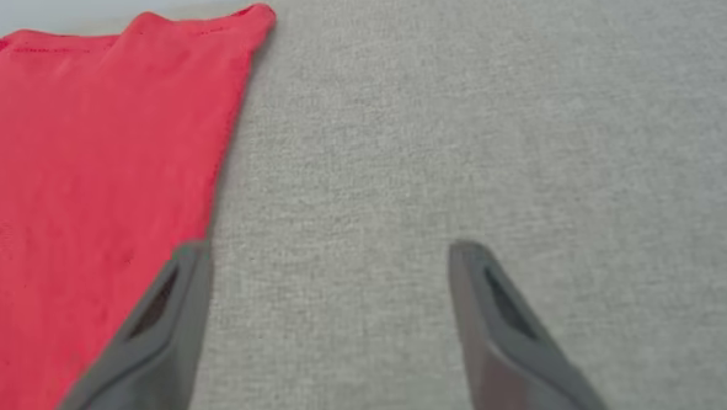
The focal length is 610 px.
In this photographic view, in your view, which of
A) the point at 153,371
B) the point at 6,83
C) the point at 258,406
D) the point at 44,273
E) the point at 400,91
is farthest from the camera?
the point at 6,83

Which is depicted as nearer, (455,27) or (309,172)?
(309,172)

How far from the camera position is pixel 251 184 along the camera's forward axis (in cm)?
23.7

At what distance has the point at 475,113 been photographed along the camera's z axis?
24.9cm

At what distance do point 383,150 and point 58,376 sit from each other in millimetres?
143

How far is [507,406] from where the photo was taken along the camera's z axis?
0.082 meters

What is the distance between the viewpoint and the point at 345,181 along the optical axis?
0.760 feet

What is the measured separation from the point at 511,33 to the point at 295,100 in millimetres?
104

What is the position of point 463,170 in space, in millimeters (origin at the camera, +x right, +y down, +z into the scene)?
(37, -13, 230)

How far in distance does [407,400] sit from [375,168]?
0.306 feet

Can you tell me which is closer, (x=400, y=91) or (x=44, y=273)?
(x=44, y=273)

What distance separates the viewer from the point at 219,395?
0.182 m

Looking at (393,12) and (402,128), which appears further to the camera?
(393,12)

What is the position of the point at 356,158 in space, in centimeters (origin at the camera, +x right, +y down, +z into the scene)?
(-0.3, -1.9, 24.0)

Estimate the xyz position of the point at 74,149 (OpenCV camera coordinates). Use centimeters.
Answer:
(-13.2, -2.6, 26.6)

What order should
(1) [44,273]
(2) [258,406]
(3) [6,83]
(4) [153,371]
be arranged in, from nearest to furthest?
1. (4) [153,371]
2. (2) [258,406]
3. (1) [44,273]
4. (3) [6,83]

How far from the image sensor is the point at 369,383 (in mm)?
181

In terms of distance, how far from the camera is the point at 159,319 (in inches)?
3.49

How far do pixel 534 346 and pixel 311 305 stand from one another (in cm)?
12.2

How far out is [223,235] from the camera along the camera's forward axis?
8.68 inches

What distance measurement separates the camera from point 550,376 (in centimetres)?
7.9

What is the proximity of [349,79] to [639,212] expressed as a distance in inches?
5.23

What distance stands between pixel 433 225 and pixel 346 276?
1.42 inches
